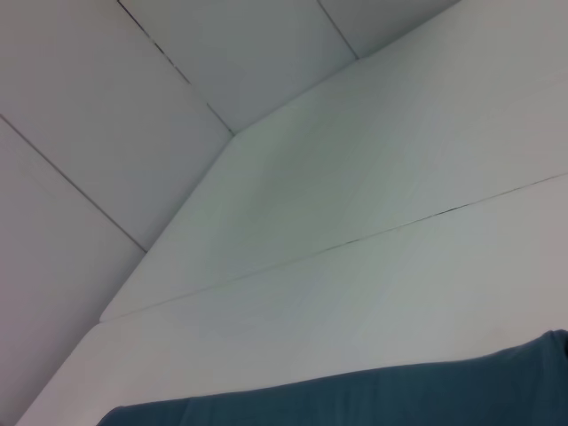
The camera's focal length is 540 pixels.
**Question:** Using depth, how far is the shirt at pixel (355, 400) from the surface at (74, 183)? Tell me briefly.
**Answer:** Approximately 85.0 centimeters.

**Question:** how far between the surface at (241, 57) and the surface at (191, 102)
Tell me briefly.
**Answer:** Approximately 17.7 centimeters.

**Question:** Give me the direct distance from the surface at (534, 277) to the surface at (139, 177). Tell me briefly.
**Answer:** My estimate is 92.4 centimeters.

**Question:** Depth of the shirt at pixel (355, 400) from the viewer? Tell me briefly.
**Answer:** It's roughly 35.9 centimeters from the lens.

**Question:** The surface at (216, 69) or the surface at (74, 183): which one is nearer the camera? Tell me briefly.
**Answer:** I'd say the surface at (74, 183).

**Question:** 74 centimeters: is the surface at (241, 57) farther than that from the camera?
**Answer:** yes

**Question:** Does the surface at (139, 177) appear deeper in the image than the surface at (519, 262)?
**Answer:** yes

